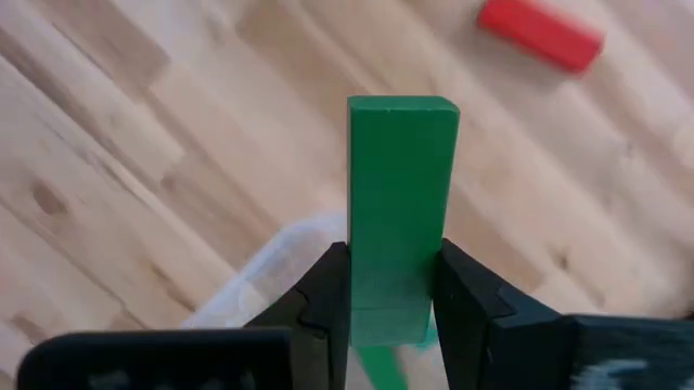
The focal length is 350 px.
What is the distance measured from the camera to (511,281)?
10.78 inches

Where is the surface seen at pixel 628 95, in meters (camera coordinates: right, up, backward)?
(0.193, 0.071, -0.245)

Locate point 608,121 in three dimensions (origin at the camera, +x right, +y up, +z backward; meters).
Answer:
(0.182, 0.053, -0.249)

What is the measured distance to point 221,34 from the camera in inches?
9.87

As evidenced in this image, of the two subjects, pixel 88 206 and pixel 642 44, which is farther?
pixel 88 206

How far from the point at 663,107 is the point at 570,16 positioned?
0.09 m

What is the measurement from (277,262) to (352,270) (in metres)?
0.19

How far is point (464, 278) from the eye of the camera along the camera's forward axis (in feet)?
0.26

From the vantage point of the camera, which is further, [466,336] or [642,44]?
[642,44]

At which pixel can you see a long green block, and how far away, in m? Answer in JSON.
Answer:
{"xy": [400, 184], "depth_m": 0.088}

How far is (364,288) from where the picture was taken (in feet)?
0.33

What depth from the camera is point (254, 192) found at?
0.27 metres

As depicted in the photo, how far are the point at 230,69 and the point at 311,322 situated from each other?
24.0cm

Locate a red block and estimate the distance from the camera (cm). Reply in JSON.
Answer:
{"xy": [540, 30], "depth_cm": 22.2}

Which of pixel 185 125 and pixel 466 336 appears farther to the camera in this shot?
pixel 185 125

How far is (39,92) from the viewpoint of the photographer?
264 millimetres

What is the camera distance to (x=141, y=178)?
0.27 m

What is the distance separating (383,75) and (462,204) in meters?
0.11

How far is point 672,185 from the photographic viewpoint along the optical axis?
0.835 feet
